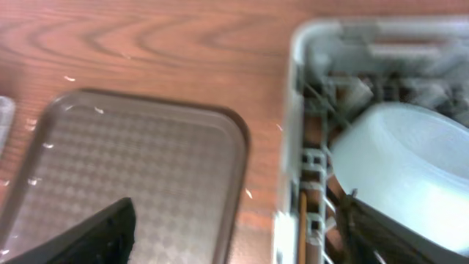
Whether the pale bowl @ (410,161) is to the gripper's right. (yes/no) yes
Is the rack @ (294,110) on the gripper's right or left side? right
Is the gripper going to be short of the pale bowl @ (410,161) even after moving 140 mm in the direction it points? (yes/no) no
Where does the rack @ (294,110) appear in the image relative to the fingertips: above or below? above
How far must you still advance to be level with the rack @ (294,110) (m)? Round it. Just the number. 0.11
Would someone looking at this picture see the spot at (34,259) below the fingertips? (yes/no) yes
